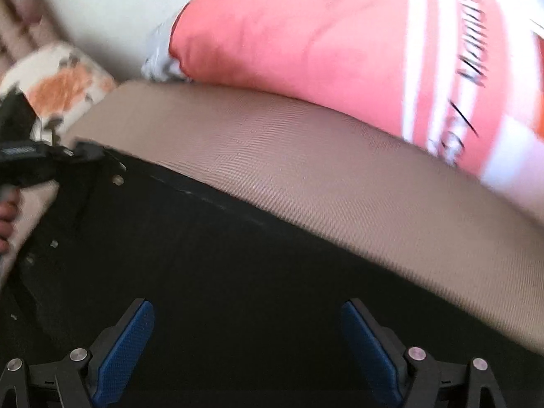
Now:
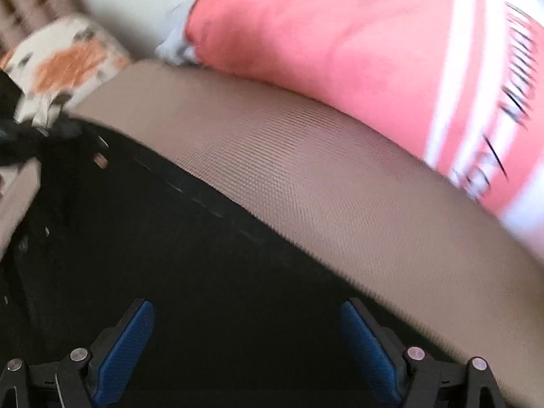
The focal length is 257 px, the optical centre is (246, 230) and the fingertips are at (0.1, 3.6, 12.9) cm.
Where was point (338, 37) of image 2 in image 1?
[311, 37]
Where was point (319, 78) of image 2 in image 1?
[298, 77]
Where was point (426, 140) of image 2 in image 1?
[401, 117]
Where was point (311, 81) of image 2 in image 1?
[291, 81]
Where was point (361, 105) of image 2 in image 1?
[338, 96]
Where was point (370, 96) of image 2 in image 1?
[345, 86]
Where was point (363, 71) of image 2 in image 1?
[336, 64]
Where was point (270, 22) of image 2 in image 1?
[249, 32]
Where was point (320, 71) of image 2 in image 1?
[298, 71]
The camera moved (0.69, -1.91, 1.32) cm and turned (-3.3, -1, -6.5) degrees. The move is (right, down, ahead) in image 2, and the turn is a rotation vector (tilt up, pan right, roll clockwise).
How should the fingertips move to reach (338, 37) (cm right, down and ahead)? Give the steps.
Same point in image 1: (311, 37)
Lens distortion: significant, but it mostly cancels in the depth
With the camera's turn undone = (311, 37) rotated by (3.3, 1, 6.5) degrees = (342, 21)
Disparity in y = 21 - 37 = -16 px
Pixels from centre = 21 - 230 = -209 px
Depth = (focal length * move down - pixels from centre * move ahead) / disparity = (257 * (-1.91) - (-209) * 1.32) / (-16) = (-490.87 - (-275.88)) / (-16) = -214.99 / (-16) = 13.4 cm
Right of the camera ~ 6.5 cm
Down from the camera ~ -13.7 cm
From the fingertips = (right, down, depth) - fingertips = (6.5, -13.7, 13.4) - (0.1, 3.6, 12.9) = (6.4, -17.3, 0.5) cm
Between the fingers? no
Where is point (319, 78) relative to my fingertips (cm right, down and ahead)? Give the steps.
Same point in image 1: (298, 77)
Lens distortion: significant, but it mostly cancels in the depth
With the camera's turn undone = (298, 77) rotated by (3.3, 1, 6.5) degrees = (323, 63)
Disparity in y = 63 - 78 = -15 px
Pixels from centre = 63 - 230 = -167 px
Depth = (focal length * move down - pixels from centre * move ahead) / disparity = (257 * (-1.91) - (-167) * 1.32) / (-15) = (-490.87 - (-220.44)) / (-15) = -270.43 / (-15) = 18.0 cm
Right of the camera ~ 6.1 cm
Down from the camera ~ -12.6 cm
From the fingertips = (right, down, depth) - fingertips = (6.1, -12.6, 18.0) - (0.1, 3.6, 12.9) = (6.0, -16.2, 5.1) cm
Between the fingers? no
